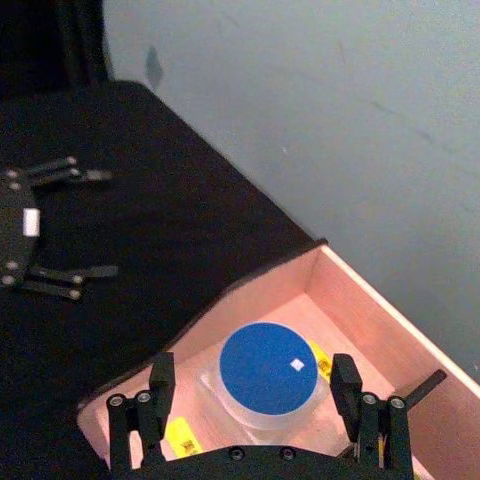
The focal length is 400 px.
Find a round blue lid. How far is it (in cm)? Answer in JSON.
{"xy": [268, 362], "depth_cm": 20.5}
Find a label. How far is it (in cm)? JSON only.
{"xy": [183, 442], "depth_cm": 22.9}
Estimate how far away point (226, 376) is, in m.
0.20
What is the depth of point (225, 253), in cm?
44.6
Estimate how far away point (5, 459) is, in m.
0.29
